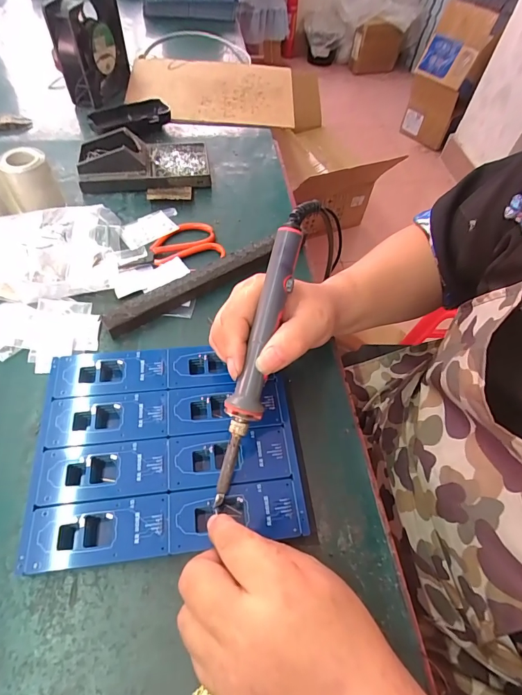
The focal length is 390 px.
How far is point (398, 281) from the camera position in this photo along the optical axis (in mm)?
383

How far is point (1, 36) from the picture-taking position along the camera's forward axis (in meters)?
1.012

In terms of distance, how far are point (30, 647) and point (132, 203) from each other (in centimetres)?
43.4

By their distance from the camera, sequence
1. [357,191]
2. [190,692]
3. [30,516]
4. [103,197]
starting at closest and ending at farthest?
[190,692] → [30,516] → [103,197] → [357,191]

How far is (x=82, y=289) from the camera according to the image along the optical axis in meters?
0.400

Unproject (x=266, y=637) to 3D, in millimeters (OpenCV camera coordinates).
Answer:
(3, 141, 187)

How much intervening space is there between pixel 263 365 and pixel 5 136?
53.3 cm

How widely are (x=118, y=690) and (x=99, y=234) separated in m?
0.409

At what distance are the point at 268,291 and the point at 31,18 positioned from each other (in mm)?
1181

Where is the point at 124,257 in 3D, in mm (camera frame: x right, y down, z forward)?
(-149, -98, 422)

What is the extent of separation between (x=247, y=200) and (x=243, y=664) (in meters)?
0.459

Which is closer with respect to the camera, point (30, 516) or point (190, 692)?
point (190, 692)

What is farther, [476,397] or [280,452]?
[280,452]

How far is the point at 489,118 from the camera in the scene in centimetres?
159.7

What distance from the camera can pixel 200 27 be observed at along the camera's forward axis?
0.759 m

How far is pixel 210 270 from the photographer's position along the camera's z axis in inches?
15.67

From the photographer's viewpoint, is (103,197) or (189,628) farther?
(103,197)

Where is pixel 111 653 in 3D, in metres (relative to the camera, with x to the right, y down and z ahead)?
(-0.094, 0.193, 0.242)

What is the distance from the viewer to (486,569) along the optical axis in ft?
0.834

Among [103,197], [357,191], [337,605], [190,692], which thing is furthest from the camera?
[357,191]

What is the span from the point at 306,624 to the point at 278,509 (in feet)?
0.299

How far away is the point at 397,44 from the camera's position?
6.977ft

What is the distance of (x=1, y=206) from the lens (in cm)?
42.6
